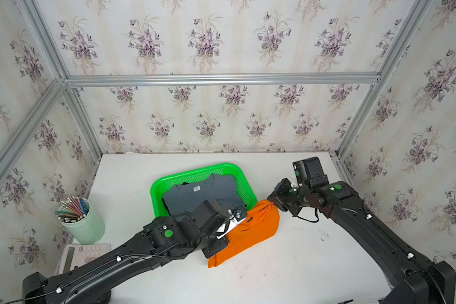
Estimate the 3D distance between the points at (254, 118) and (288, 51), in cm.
30.4
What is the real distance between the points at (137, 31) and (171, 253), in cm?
76.6
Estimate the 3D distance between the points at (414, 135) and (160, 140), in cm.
99.8
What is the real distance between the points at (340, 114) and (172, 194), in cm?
80.4
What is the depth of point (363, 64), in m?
0.95
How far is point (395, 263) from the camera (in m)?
0.44
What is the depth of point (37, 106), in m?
0.82
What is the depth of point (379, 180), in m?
1.03
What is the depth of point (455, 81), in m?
0.72
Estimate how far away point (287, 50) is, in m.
0.92
